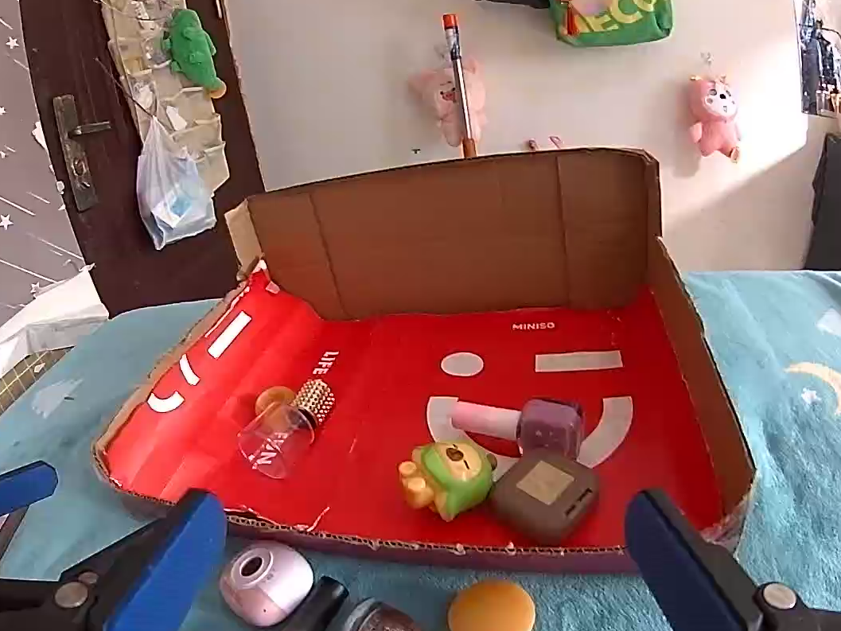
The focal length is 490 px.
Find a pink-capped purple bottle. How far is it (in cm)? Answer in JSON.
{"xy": [529, 422], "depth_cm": 26.4}
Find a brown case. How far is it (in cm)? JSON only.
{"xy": [545, 493], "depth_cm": 23.2}
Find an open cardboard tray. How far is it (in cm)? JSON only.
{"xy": [461, 223], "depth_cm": 39.1}
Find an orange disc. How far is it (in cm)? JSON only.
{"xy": [491, 617], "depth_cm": 18.4}
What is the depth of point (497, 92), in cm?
122.6
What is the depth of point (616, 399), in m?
0.309
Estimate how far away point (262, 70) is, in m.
1.302
